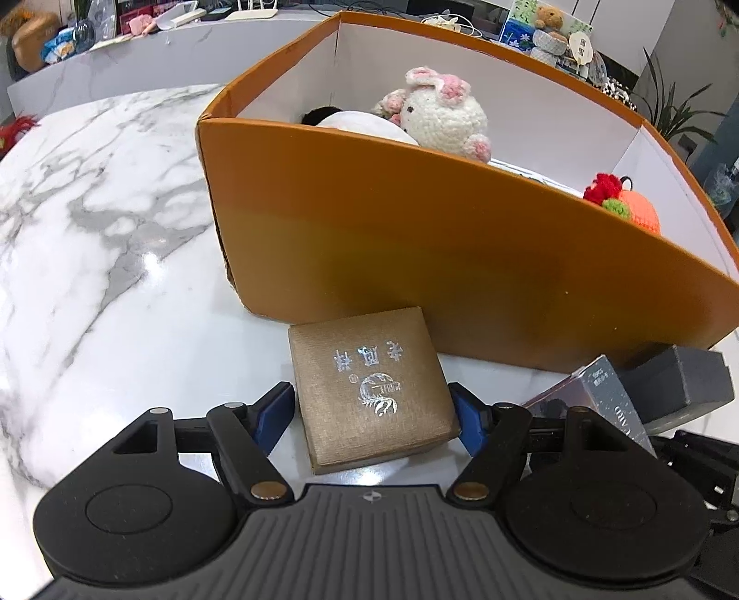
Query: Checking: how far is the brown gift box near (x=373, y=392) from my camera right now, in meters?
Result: About 0.118 m
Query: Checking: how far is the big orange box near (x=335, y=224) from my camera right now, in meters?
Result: About 0.114 m
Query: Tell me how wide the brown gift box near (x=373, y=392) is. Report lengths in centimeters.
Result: About 5.3 cm
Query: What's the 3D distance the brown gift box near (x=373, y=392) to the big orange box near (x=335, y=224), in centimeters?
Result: About 6.0 cm
